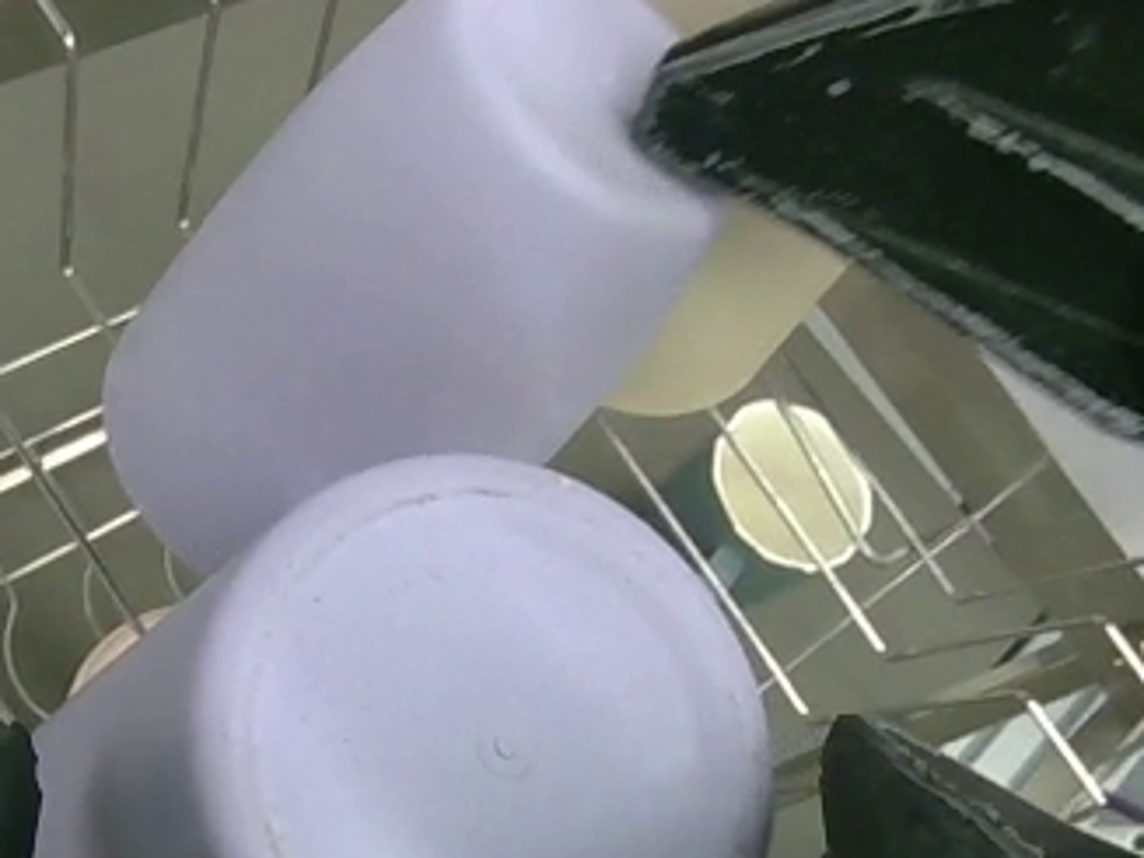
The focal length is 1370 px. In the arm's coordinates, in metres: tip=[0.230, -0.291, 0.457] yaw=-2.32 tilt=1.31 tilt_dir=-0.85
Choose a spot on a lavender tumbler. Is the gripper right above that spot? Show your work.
Lavender tumbler: pixel (470, 684)
Spot straight below the gripper: (425, 752)
Error right in the picture: about -0.004 m
Error up in the picture: about 0.001 m
Picture right, in the arm's axes = (cos(yaw), sin(yaw)) = (cos(-2.32), sin(-2.32)) = (-0.681, -0.732)
Picture up, in the arm's axes = (-sin(yaw), cos(yaw)) = (0.732, -0.681)
Move = error right * picture right + error up * picture up = -0.004 * (-0.681, -0.732) + 0.001 * (0.732, -0.681) = (0.003, 0.002) m
New position = tip + move = (0.230, -0.291) + (0.003, 0.002) = (0.233, -0.289) m
Length of the move = sqrt(0.003^2 + 0.002^2) = 0.004 m
Lined up (within 0.02 m)? 0.004 < 0.02, so yes
